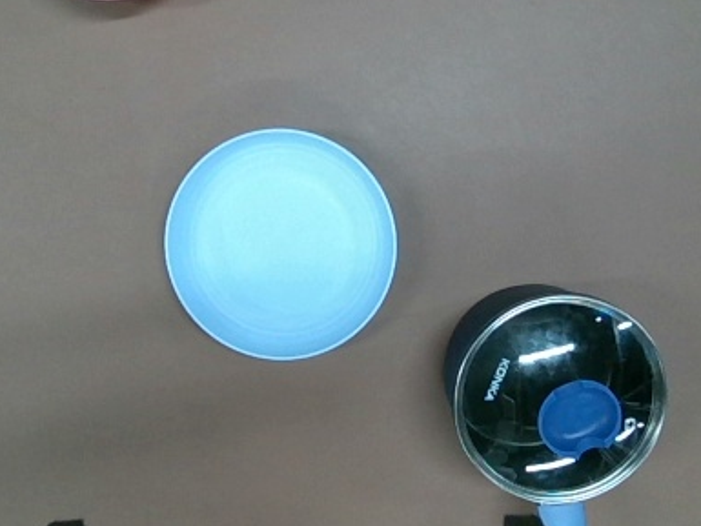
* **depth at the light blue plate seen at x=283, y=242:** 628 millimetres
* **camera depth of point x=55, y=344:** 635 millimetres
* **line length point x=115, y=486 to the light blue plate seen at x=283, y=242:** 280 millimetres
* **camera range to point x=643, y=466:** 665 millimetres
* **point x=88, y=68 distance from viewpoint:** 607 millimetres
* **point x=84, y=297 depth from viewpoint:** 631 millimetres
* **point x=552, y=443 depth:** 538 millimetres
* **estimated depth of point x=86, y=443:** 647 millimetres
